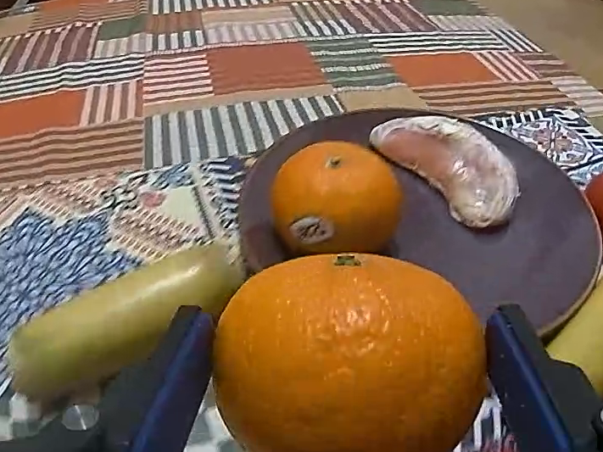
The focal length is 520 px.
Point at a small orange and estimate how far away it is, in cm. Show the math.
Location: (334, 194)
Opposite edges: (270, 197), (401, 197)
Size in the image = 401 - 270 = 131 px
True size ≈ 6.2 cm
Distance from the camera = focal length × true size / size in the image = 520 × 6.2 / 131 = 24.6 cm
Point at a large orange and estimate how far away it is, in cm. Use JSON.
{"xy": [348, 362], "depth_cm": 9.5}
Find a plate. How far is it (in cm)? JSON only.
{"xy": [542, 263], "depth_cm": 25.9}
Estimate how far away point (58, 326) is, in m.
0.183
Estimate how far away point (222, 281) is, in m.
0.216
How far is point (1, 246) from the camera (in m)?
0.256
